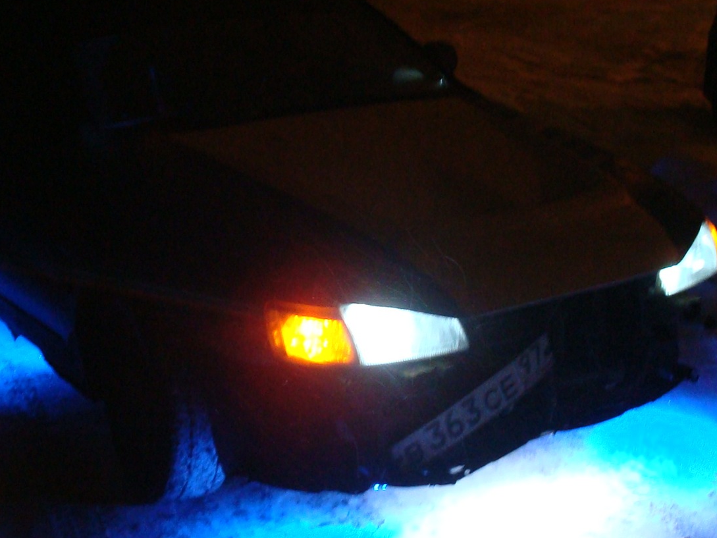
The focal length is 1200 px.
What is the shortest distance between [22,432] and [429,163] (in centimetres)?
181

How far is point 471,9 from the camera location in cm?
1648

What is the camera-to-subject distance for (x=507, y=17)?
1569cm

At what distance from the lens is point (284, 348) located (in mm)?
3250

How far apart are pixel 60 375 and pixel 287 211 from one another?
1.16m

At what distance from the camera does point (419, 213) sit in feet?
11.8

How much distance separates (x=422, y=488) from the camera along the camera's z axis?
398cm

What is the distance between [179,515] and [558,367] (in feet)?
4.25

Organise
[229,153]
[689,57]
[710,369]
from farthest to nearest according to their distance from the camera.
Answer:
1. [689,57]
2. [710,369]
3. [229,153]

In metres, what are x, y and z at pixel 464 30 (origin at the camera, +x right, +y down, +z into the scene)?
(1.28, -2.88, 14.58)

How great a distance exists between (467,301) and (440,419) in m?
0.33

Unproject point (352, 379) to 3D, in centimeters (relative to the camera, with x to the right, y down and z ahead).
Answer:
(-2, 30, 322)

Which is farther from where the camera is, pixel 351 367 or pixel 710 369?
pixel 710 369

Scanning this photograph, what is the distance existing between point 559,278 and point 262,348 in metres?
0.87

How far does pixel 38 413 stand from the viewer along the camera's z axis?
4.55m

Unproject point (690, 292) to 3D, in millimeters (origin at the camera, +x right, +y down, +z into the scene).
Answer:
(1044, 73, 3890)

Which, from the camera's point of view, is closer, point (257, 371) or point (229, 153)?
point (257, 371)

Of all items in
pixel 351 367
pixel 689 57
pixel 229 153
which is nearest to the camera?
pixel 351 367

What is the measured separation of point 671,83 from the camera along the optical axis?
1126 centimetres

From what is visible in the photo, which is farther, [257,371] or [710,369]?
[710,369]

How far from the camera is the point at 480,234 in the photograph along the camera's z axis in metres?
3.53

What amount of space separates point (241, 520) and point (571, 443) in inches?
48.1

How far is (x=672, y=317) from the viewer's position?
378 centimetres
